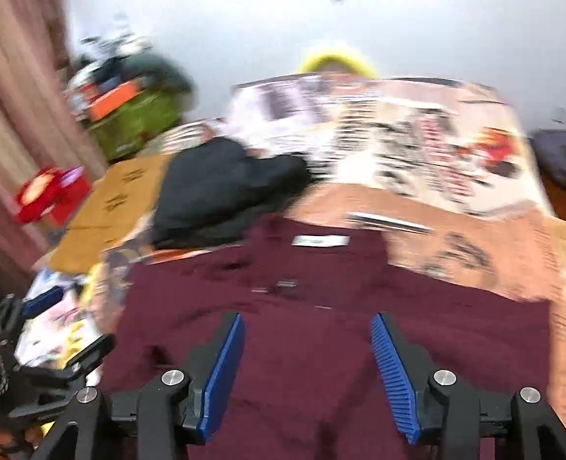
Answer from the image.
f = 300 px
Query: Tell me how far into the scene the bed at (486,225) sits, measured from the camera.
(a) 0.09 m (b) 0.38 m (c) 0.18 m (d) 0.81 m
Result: (b)
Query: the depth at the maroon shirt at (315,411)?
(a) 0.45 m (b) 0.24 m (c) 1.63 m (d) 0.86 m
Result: (b)
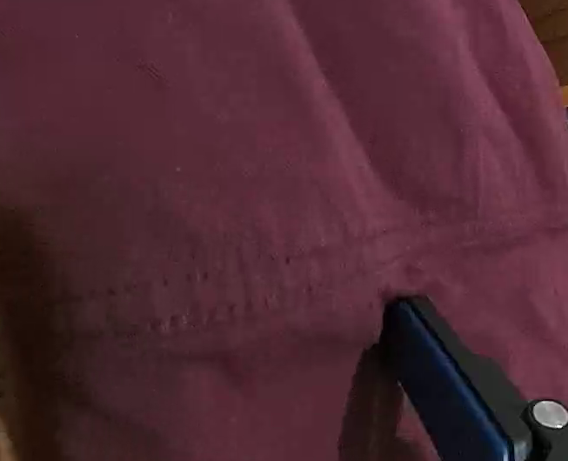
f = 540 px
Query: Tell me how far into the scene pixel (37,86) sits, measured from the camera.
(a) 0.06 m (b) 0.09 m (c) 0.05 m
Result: (b)
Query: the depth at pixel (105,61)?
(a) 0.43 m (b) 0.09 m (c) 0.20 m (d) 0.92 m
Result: (b)
